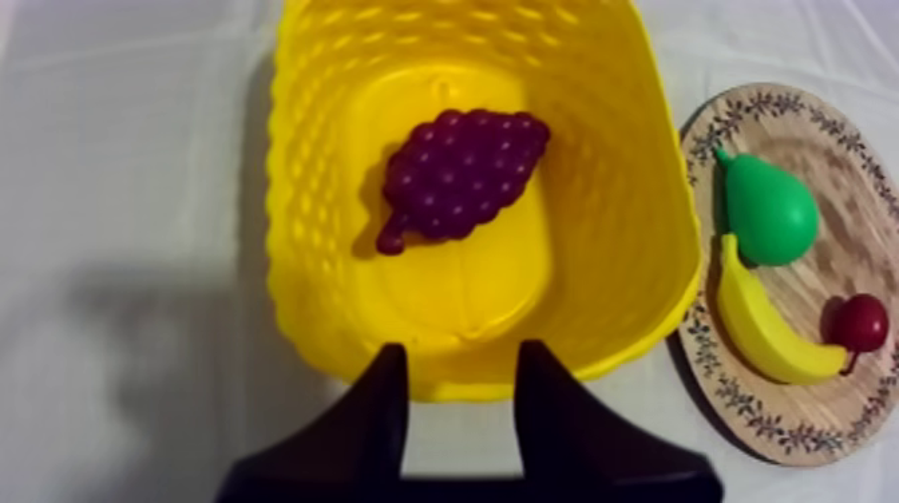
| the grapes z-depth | 0.28 m |
